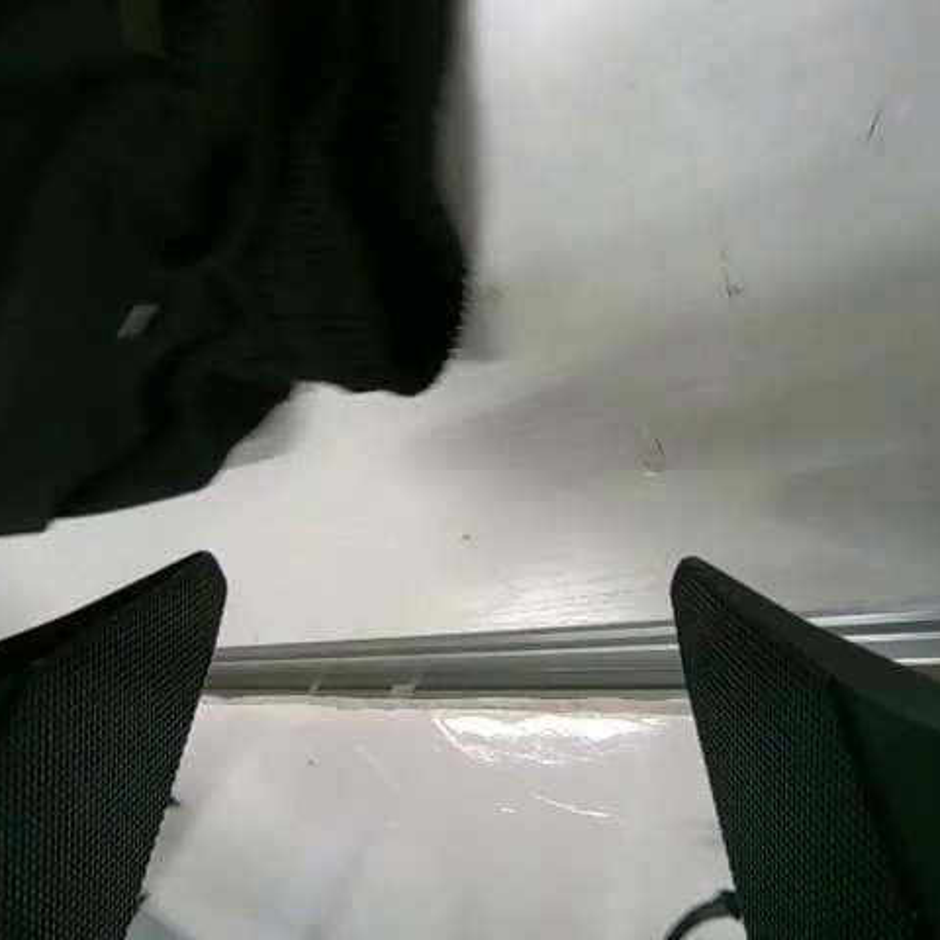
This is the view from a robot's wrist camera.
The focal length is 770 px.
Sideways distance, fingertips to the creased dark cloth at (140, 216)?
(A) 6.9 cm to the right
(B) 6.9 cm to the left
B
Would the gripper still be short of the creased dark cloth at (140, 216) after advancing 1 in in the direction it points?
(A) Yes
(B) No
A
